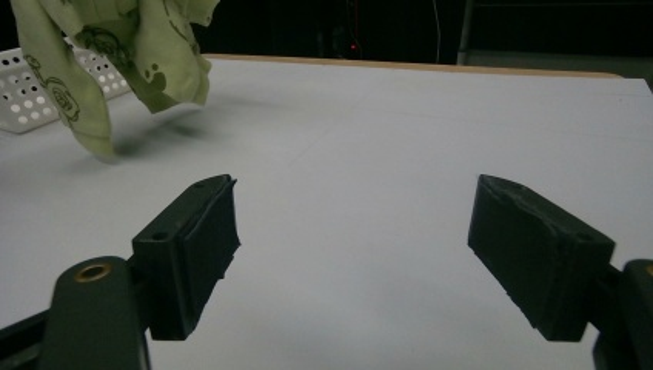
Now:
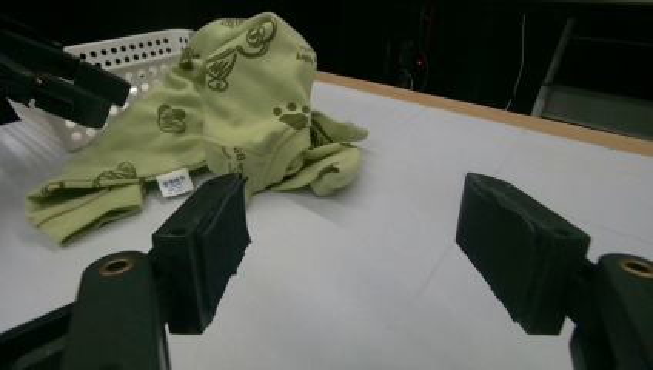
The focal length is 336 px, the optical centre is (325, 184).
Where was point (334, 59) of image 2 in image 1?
[270, 51]
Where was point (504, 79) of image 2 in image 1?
[426, 51]
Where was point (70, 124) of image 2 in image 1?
[15, 108]
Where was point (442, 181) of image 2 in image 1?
[322, 108]
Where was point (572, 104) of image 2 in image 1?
[486, 65]
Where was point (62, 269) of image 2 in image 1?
[29, 197]
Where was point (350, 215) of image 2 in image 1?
[249, 136]
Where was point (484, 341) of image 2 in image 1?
[326, 181]
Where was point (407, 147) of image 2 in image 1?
[301, 93]
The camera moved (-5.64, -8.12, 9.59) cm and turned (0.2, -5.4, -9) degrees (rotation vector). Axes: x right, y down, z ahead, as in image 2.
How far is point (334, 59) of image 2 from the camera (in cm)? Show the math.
Same point in image 1: (270, 51)
Lens distortion: small
With the camera's turn undone = (270, 51) rotated by (-0.2, 5.4, 9) degrees = (323, 49)
Disparity in x = 323 − 334 = -11 px
Pixels from centre = 323 − 325 = -2 px
Depth = (focal length × move right − pixels from centre × move ahead) ÷ disparity = (336 × (-5.64) − (-2) × 9.59) ÷ (-11) = (-1895.04 − (-19.18)) ÷ (-11) = -1875.86 ÷ (-11) = 170.5 cm
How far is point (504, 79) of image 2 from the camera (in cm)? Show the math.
Same point in image 1: (426, 51)
Lens distortion: small
With the camera's turn undone = (426, 51) rotated by (-0.2, 5.4, 9) degrees = (482, 68)
Disparity in x = 482 − 504 = -22 px
Pixels from centre = 482 − 325 = 157 px
Depth = (focal length × move right − pixels from centre × move ahead) ÷ disparity = (336 × (-5.64) − 157 × 9.59) ÷ (-22) = (-1895.04 − 1505.63) ÷ (-22) = -3400.67 ÷ (-22) = 154.6 cm
